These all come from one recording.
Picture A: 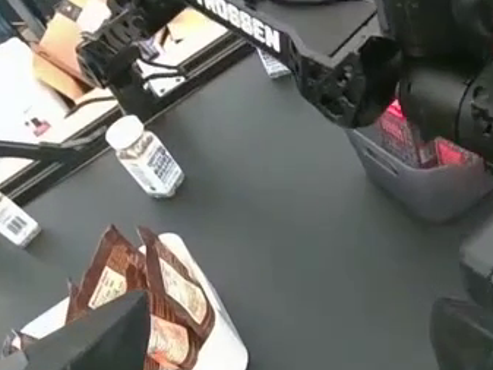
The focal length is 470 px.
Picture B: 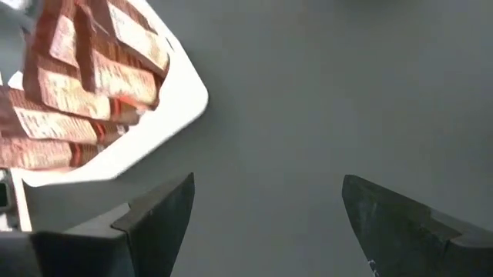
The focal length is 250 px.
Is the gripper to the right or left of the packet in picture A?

right

